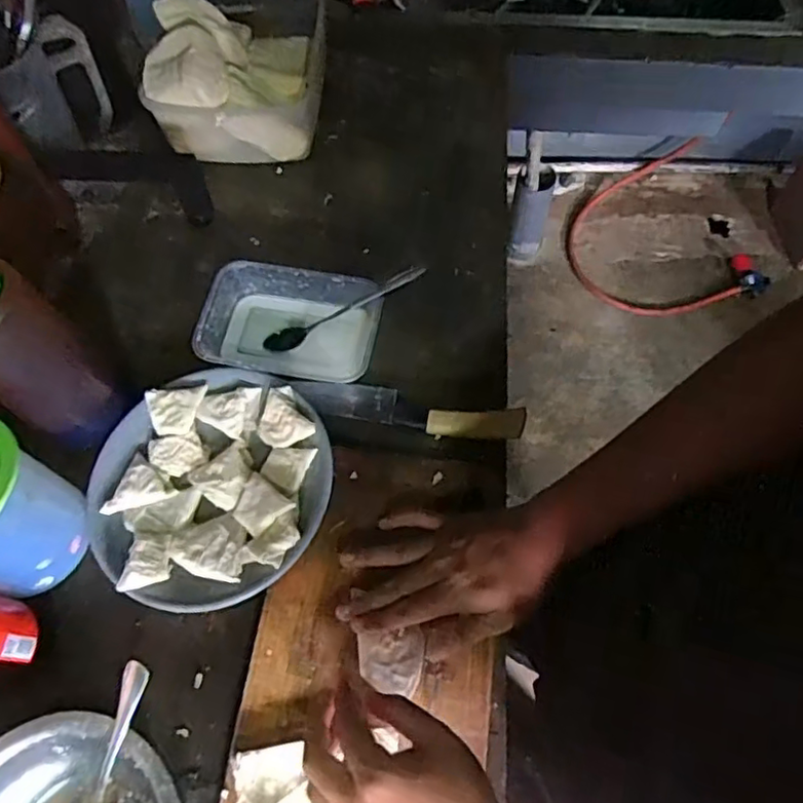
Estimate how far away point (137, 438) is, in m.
0.542
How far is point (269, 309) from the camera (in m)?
0.621
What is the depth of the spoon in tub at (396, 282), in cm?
64.1
